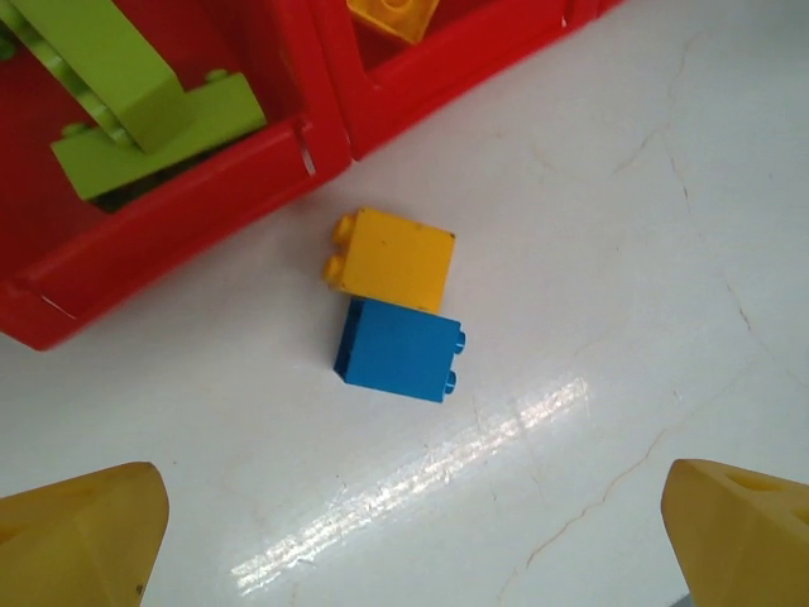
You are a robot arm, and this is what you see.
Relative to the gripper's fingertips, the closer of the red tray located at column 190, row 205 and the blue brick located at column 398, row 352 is the blue brick.
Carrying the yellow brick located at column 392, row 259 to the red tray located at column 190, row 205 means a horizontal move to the left in the frame.
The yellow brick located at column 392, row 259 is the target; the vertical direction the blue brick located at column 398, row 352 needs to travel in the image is up.
